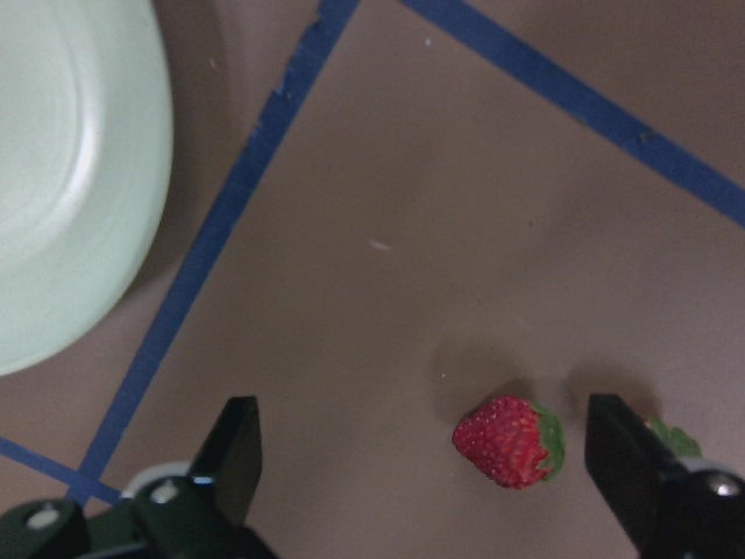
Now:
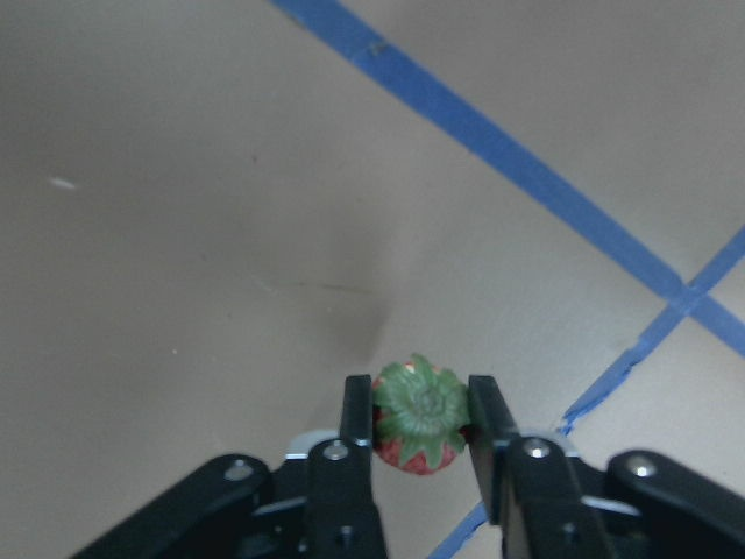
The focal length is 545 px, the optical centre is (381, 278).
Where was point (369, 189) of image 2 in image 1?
[625, 249]
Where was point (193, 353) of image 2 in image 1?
[460, 381]
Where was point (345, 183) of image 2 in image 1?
[604, 244]
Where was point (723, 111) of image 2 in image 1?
out of view
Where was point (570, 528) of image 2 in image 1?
on the gripper
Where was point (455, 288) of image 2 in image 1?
[694, 333]
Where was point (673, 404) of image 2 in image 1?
out of view
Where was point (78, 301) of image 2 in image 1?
[378, 337]
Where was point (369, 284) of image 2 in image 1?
[615, 329]
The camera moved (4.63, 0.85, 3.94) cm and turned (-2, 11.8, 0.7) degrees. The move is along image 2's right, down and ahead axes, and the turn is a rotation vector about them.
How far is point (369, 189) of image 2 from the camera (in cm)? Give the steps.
In image 1: (625, 249)
Lens distortion: small
With the camera's turn undone = (625, 249) rotated by (2, -11.8, -0.7) degrees = (500, 230)
Disparity in x = 500 - 369 = 131 px
Pixels from centre = 500 - 381 = 119 px
Depth = (focal length · move right - pixels from centre · move ahead) / disparity = (545 · 4.63 - 119 · 3.94) / 131 = (2523.35 - 468.86) / 131 = 2054.49 / 131 = 15.7 cm
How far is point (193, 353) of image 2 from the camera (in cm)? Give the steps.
In image 1: (460, 381)
Lens distortion: small
With the camera's turn undone = (460, 381) rotated by (2, -11.8, -0.7) degrees = (348, 360)
Disparity in x = 348 - 193 = 155 px
Pixels from centre = 348 - 381 = -33 px
Depth = (focal length · move right - pixels from centre · move ahead) / disparity = (545 · 4.63 - (-33) · 3.94) / 155 = (2523.35 - (-130.02)) / 155 = 2653.37 / 155 = 17.1 cm
